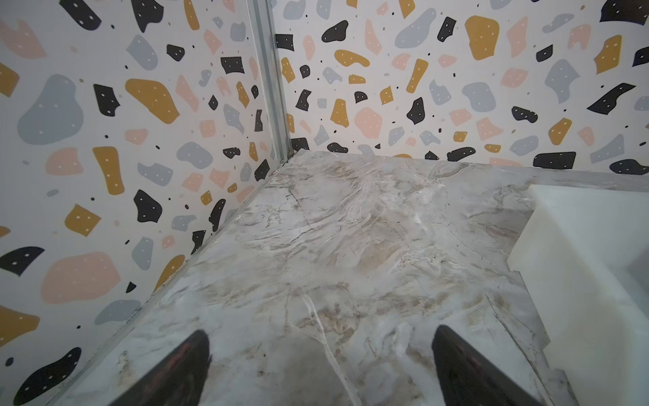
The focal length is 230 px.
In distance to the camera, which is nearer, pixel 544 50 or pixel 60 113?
pixel 60 113

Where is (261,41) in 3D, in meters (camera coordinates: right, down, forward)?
(-0.110, -0.300, 0.424)

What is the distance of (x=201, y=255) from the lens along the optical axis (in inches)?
11.62

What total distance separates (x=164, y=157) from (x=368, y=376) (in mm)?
338

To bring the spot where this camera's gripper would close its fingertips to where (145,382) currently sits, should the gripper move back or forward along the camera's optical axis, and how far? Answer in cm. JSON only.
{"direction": "back", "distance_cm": 2.6}

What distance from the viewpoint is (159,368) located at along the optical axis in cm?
7.3

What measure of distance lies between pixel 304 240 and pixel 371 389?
0.556 ft

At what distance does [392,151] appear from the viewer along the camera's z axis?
49.0cm

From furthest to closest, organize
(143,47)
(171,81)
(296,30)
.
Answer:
1. (296,30)
2. (171,81)
3. (143,47)

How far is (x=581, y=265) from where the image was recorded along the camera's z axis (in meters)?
0.152

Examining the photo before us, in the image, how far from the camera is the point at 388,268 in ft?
0.840

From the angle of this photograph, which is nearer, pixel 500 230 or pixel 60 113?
pixel 60 113

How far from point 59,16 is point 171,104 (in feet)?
0.364

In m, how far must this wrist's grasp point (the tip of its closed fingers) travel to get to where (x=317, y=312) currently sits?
0.135

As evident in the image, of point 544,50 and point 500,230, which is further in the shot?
point 544,50

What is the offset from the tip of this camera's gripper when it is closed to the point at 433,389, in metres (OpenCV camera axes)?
(0.085, 0.071, 0.075)

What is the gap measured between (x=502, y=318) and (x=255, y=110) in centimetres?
48.6

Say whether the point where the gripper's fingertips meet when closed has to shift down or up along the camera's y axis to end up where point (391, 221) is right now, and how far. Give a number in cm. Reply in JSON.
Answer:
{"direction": "up", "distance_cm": 4.1}

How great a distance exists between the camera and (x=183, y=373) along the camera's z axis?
0.249 ft

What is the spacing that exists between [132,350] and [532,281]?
377mm

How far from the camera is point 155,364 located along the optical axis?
0.199 meters

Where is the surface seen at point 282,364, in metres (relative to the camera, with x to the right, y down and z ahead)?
(-0.032, 0.117, 0.191)

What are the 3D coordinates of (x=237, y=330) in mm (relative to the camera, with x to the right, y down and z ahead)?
(-78, 103, 217)

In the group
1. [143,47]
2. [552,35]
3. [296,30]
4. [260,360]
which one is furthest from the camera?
[296,30]

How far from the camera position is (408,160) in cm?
45.1

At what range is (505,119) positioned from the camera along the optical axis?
396 mm

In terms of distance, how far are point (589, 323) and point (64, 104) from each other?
0.445m
